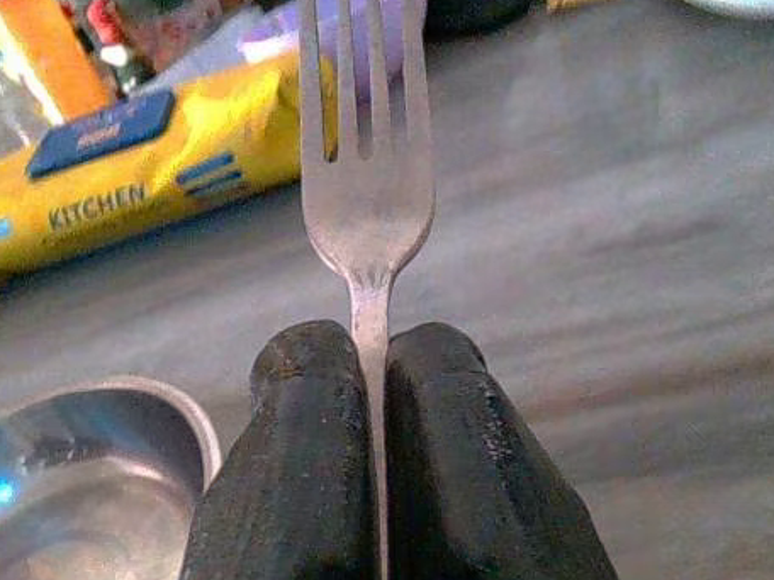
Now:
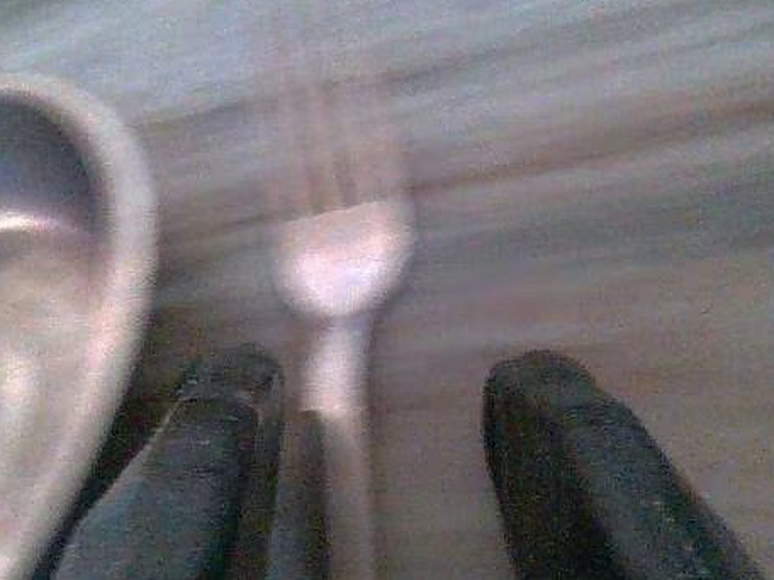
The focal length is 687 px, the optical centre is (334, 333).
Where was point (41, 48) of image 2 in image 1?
[138, 348]
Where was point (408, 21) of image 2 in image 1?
hidden
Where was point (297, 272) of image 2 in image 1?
hidden
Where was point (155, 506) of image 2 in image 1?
on the gripper
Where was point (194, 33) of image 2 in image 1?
[244, 341]
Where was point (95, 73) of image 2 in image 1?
[177, 367]
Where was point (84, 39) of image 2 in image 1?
[168, 343]
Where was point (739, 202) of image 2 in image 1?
[562, 451]
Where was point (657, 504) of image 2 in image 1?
on the gripper
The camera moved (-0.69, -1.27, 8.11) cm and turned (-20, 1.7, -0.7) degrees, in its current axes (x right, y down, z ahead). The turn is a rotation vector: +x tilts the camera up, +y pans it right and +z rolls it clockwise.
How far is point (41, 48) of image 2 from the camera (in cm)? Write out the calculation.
Same point in image 1: (138, 348)
Lens distortion: small
Without the rotation = (138, 348) rotated by (20, -1.7, 0.7) degrees = (105, 96)
Disparity in x = 105 - 41 = 64 px
Pixels from centre = 105 - 334 = -229 px
Depth = (focal length × move right - pixels from centre × move ahead) / disparity = (687 × (-0.69) - (-229) × 8.11) / 64 = (-474.03 - (-1857.19)) / 64 = 1383.16 / 64 = 21.6 cm
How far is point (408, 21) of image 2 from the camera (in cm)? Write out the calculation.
Same point in image 1: hidden, so can't triangulate
Depth ≈ 15.6 cm
